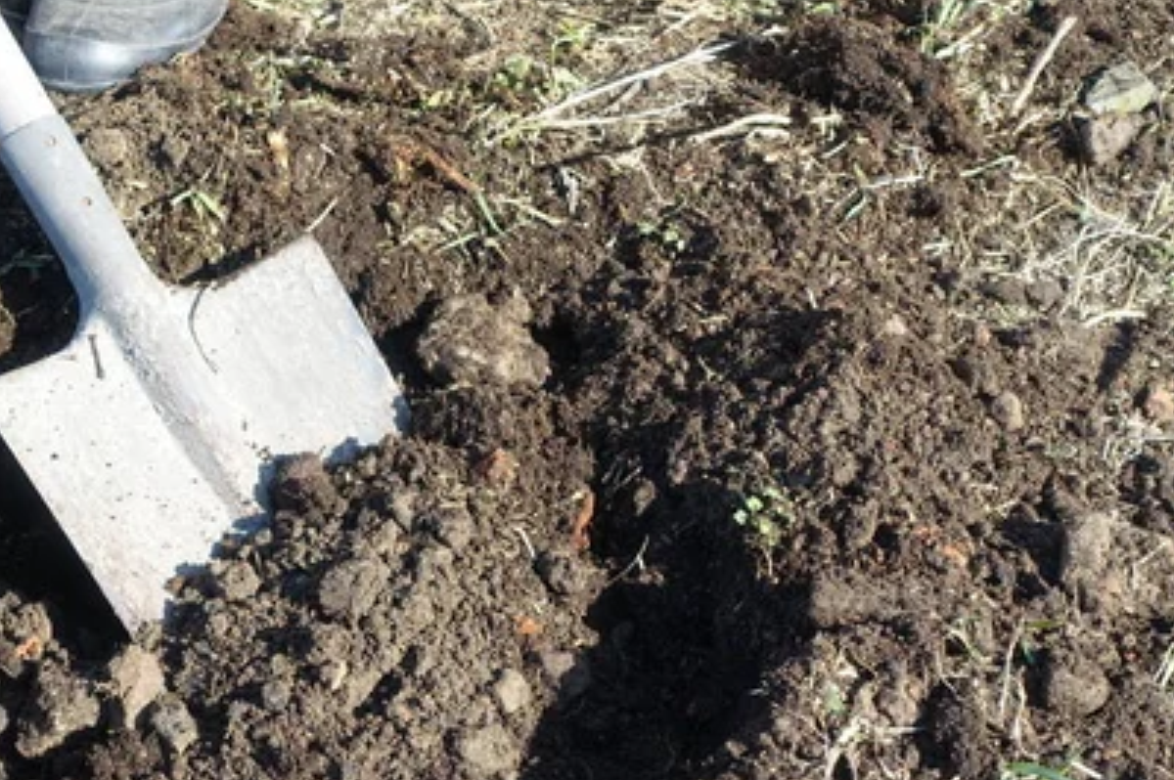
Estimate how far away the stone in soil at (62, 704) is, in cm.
259.0
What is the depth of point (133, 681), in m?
2.588
